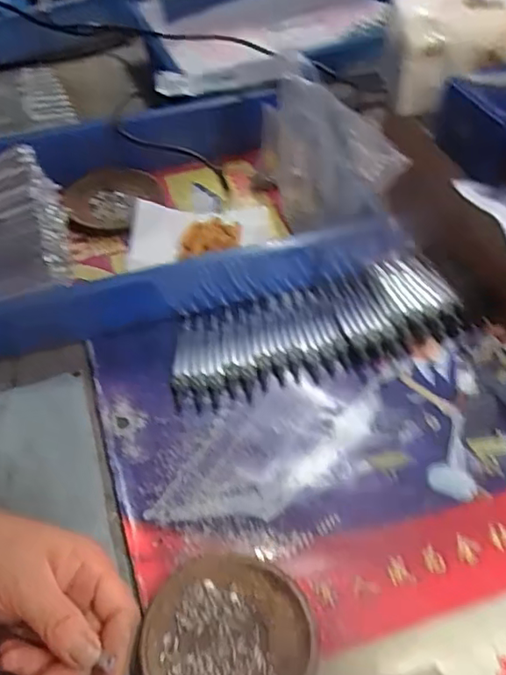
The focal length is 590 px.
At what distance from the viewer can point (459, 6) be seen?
0.582m

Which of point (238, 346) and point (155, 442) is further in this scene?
point (238, 346)

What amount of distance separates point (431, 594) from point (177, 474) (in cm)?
21.0

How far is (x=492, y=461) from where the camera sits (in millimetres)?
469

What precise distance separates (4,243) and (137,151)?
18.3 cm

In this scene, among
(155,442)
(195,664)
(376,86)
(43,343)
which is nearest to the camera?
(195,664)

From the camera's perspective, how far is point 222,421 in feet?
1.656

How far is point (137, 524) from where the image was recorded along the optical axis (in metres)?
0.440

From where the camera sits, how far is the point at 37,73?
0.881 meters

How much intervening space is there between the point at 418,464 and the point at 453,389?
0.277 ft

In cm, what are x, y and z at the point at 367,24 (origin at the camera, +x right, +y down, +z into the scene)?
(16.4, -44.8, 88.5)

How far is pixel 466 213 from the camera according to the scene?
59.7cm

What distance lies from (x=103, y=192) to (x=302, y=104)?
0.260m

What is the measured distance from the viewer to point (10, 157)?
62.4 centimetres

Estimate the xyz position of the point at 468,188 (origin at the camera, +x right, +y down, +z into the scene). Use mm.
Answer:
(185, -128, 525)

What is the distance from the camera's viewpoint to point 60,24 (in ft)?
2.680

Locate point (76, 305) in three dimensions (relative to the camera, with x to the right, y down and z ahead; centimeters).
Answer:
(-16.0, -2.9, 53.0)

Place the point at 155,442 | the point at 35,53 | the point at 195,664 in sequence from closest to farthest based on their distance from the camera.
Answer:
the point at 195,664
the point at 155,442
the point at 35,53

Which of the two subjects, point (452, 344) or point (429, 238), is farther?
point (429, 238)

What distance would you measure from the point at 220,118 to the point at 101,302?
0.980 feet

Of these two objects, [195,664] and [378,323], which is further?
[378,323]

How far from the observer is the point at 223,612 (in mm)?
393

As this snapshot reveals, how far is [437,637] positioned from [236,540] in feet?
0.499
